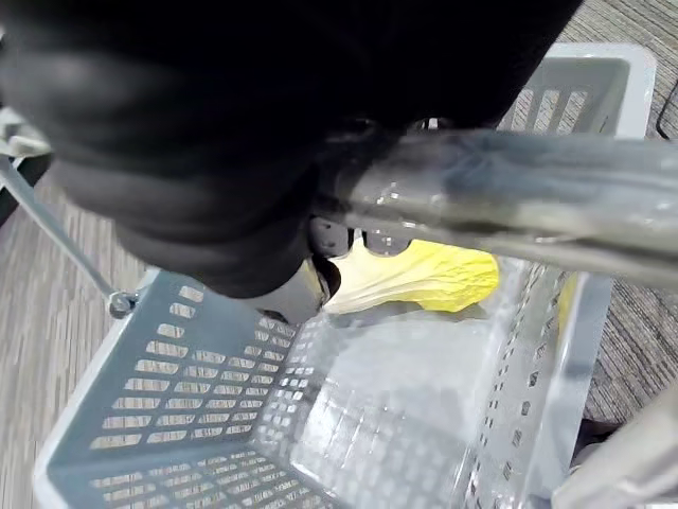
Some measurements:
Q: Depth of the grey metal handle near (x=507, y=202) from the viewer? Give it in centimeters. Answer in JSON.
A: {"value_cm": 5.7}
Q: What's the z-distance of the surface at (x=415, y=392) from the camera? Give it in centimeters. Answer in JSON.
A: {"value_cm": 32.1}
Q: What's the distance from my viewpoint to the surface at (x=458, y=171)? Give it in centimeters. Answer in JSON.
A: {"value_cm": 6.2}
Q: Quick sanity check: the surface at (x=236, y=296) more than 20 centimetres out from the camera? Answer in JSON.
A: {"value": false}
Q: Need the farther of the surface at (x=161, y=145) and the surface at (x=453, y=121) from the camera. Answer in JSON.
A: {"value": "surface at (x=453, y=121)"}
